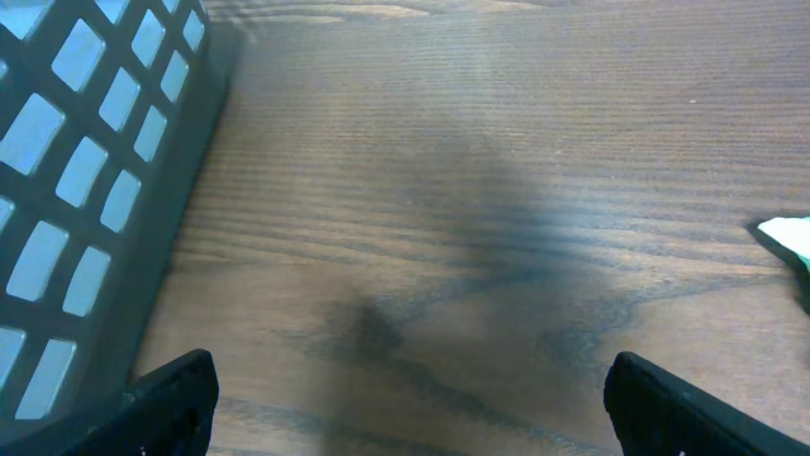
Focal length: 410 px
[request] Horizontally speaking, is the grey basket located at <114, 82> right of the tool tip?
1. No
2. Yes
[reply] 1. No
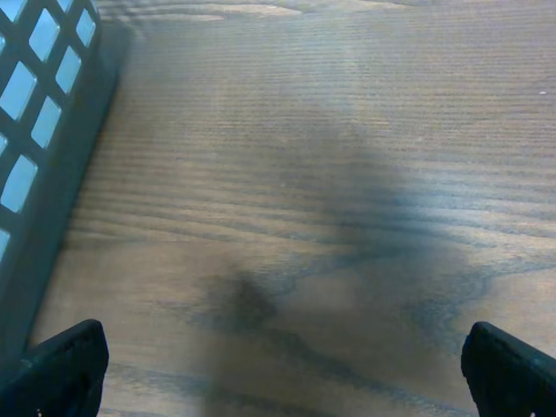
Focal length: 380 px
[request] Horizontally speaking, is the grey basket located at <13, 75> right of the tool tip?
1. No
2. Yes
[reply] 1. No
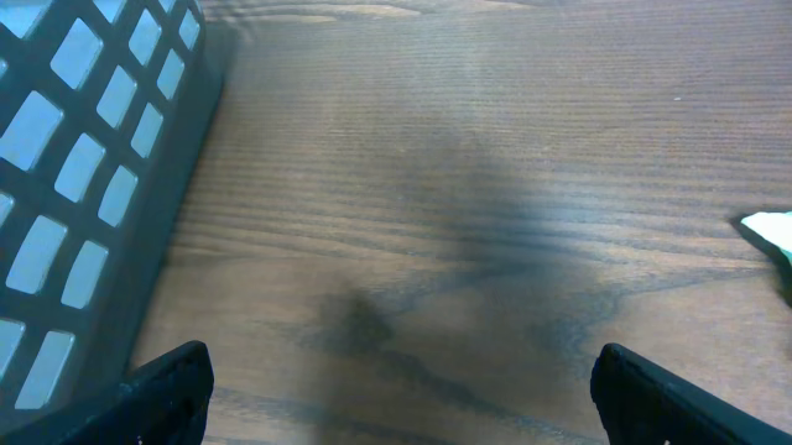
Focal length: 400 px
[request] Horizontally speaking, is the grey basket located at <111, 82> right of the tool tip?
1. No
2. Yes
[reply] 1. No
